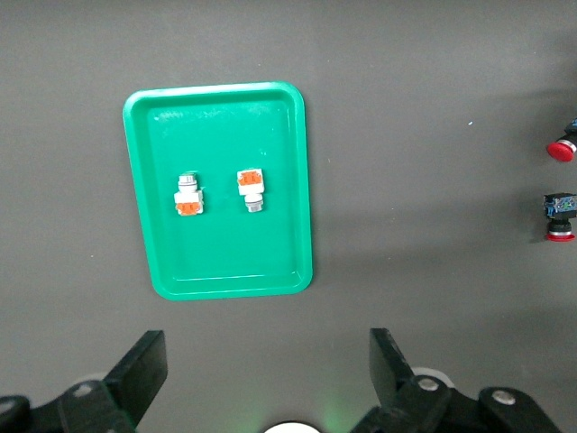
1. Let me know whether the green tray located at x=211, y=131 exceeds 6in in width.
Yes.
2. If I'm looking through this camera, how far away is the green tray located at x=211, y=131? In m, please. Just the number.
0.536
